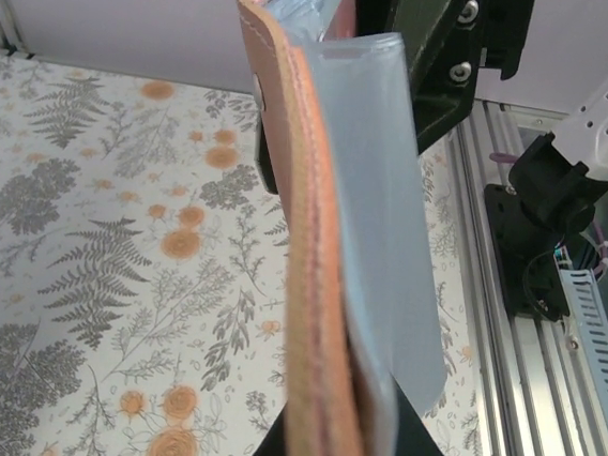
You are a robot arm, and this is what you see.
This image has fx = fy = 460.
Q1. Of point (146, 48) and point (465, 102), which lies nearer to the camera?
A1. point (465, 102)

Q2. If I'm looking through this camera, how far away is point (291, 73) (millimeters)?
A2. 70

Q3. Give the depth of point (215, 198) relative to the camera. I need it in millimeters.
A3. 567

